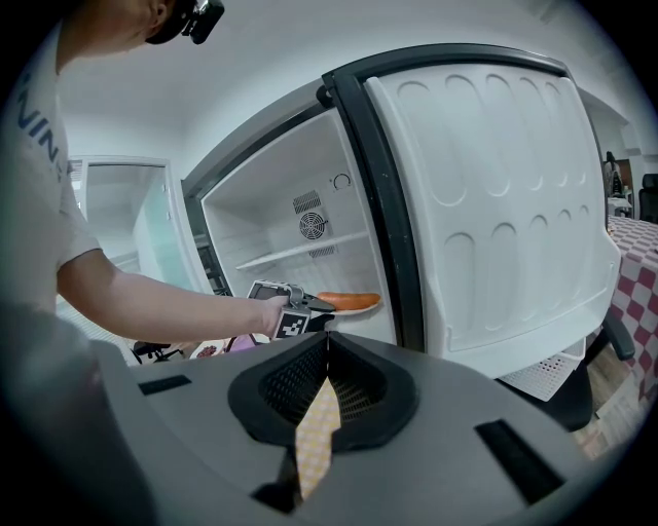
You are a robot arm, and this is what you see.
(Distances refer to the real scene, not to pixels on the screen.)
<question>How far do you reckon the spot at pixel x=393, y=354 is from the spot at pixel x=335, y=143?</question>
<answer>Roughly 307 mm</answer>
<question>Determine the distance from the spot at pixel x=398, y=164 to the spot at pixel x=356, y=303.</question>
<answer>Roughly 306 mm</answer>
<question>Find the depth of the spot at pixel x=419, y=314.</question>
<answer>Roughly 163 mm</answer>
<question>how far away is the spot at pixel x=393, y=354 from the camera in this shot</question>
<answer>Roughly 72 mm</answer>
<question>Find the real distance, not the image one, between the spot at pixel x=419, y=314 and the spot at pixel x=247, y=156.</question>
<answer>Roughly 346 mm</answer>
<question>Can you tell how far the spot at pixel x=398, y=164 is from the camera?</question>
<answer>Roughly 126 mm</answer>
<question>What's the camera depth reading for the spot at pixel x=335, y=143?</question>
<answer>Roughly 239 mm</answer>
